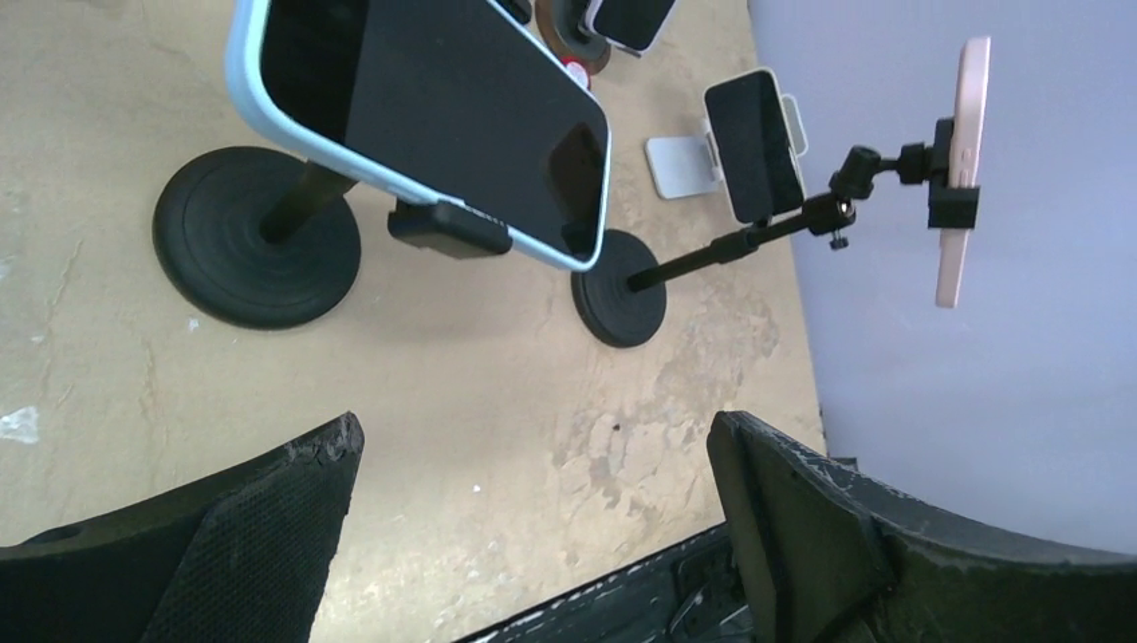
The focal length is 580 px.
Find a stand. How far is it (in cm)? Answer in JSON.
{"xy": [254, 221], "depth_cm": 33.7}
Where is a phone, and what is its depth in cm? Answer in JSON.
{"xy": [412, 93], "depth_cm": 16.1}
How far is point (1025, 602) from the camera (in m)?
0.05
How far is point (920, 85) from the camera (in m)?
0.71
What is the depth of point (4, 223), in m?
0.28
